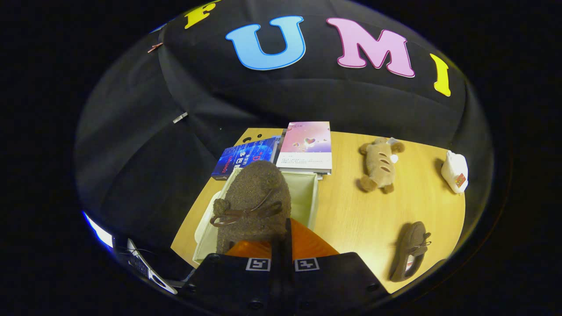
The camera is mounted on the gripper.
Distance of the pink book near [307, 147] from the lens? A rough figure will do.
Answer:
17 inches.
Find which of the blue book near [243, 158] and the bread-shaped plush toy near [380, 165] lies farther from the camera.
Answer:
The blue book.
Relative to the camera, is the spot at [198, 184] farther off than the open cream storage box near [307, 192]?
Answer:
Yes.
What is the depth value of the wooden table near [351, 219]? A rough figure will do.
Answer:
13 inches.
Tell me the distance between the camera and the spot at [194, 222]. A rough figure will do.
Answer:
16 inches.
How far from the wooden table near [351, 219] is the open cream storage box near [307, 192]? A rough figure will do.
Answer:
7 inches.
